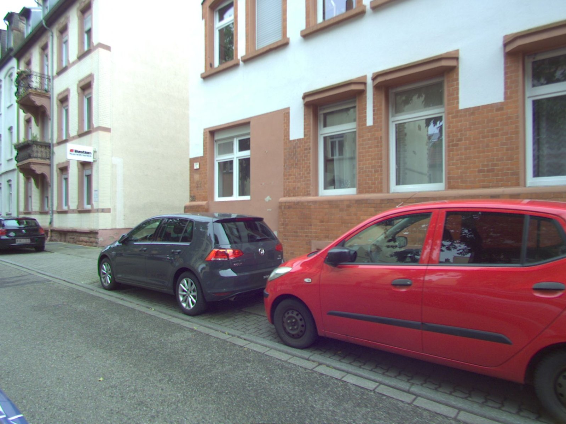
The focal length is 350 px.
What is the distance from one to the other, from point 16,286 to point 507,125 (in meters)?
9.42

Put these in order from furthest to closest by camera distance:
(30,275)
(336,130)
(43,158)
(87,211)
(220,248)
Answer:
1. (43,158)
2. (87,211)
3. (30,275)
4. (336,130)
5. (220,248)

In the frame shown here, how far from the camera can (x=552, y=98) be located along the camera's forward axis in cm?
563

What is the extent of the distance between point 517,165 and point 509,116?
727mm

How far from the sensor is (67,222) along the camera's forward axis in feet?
53.3

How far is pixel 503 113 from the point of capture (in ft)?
18.0

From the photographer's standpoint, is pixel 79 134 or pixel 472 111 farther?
pixel 79 134

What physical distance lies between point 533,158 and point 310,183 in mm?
3861

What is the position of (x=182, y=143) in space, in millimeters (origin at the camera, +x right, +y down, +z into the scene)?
(-5069, -3341, 17540)

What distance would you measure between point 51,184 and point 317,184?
15962 millimetres

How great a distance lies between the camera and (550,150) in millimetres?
5682

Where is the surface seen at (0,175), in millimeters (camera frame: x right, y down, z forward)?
(-19536, -2461, 23521)

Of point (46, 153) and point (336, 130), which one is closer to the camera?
point (336, 130)

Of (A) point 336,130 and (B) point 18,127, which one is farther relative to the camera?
(B) point 18,127

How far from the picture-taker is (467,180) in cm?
579

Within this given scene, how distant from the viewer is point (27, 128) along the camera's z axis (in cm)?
2076

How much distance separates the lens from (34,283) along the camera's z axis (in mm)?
7418

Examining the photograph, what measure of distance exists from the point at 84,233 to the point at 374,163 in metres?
13.2

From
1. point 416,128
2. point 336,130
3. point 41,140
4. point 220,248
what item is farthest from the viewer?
point 41,140

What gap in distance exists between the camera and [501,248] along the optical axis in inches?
146

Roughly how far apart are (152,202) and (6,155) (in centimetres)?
1450

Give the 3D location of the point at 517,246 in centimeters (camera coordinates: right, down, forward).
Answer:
(217, 31, 338)

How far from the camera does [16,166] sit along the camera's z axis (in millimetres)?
21359
